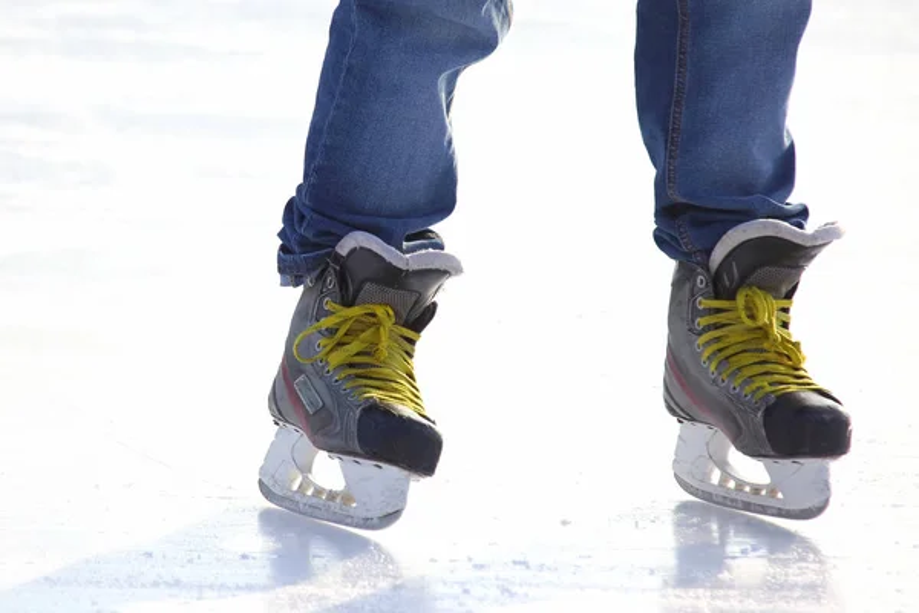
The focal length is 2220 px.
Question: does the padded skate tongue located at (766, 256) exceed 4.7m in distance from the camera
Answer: no

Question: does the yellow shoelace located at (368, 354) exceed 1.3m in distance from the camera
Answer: yes

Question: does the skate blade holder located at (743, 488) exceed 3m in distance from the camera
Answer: no

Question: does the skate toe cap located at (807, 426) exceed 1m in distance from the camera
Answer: yes

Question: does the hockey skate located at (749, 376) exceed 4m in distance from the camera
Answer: no

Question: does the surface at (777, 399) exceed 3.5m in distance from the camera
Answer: no

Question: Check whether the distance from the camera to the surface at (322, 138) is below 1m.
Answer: no

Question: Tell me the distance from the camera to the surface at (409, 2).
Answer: ~2.16m

